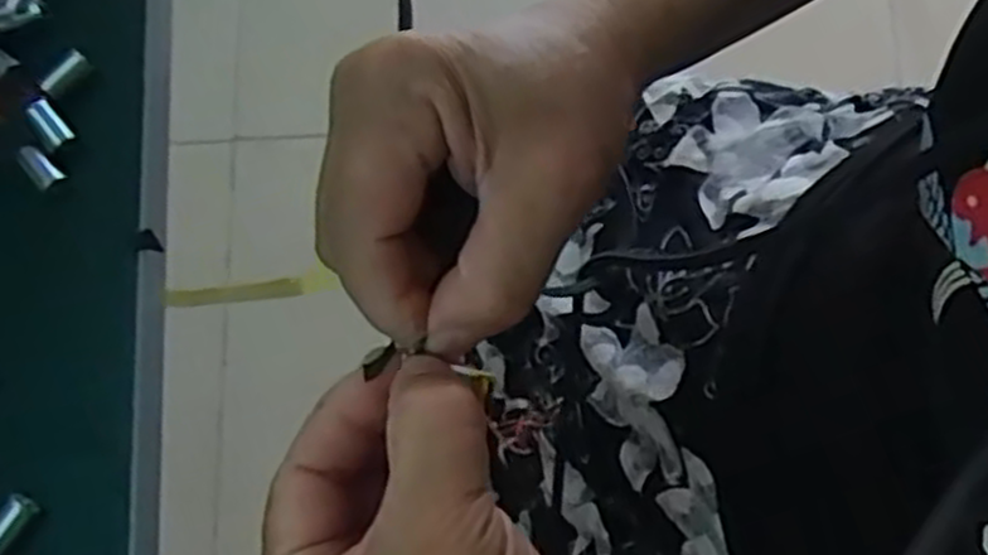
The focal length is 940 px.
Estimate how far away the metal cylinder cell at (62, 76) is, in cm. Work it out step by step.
Endpoints: (85, 56), (47, 95)
Physical size ≈ 2.0 cm
Apparent size = √((85 - 47)² + (95 - 56)²) = 54 px
Distance = focal length · physical size / apparent size = 940 · 2.0 / 54 = 34.8 cm
